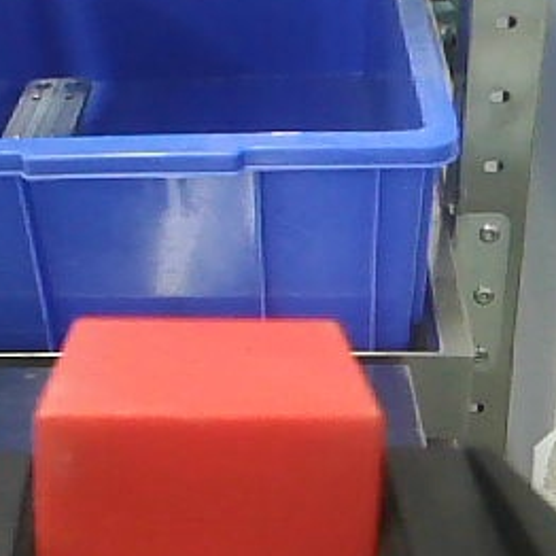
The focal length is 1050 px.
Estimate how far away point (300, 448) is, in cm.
9.6
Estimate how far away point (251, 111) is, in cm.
92.7
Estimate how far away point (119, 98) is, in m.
0.972
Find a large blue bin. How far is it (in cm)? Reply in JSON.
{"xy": [257, 151], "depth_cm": 55.7}
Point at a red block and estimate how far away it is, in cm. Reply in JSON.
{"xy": [211, 448], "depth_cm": 9.5}
